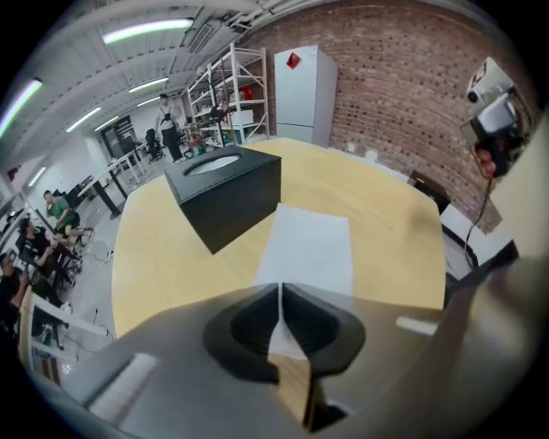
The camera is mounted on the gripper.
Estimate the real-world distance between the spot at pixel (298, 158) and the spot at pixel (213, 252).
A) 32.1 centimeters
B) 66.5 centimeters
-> A) 32.1 centimeters
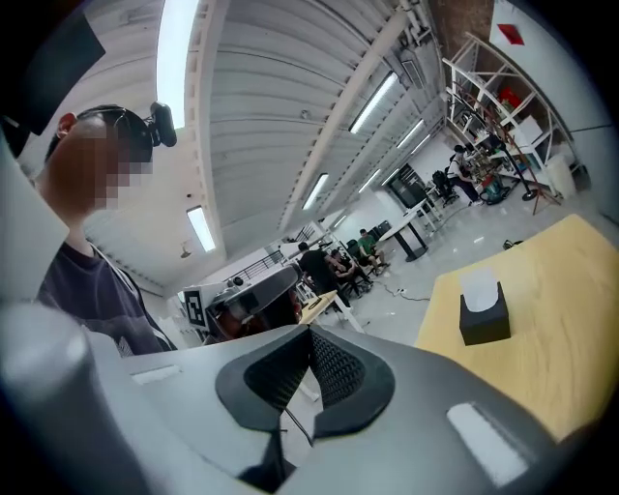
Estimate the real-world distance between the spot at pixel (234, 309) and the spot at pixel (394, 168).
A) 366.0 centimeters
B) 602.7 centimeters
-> B) 602.7 centimeters
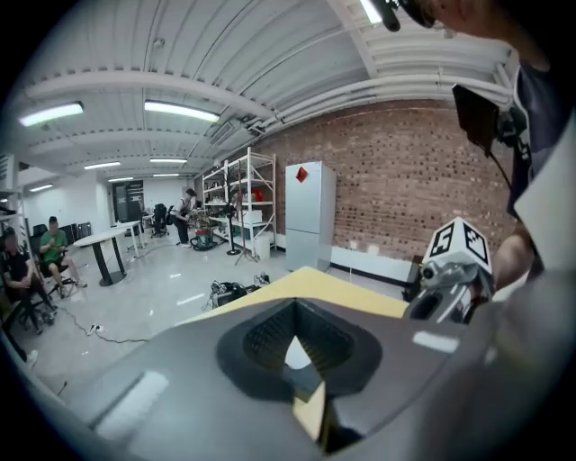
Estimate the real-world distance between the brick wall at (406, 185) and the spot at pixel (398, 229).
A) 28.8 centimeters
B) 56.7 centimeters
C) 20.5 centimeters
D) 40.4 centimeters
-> B) 56.7 centimeters
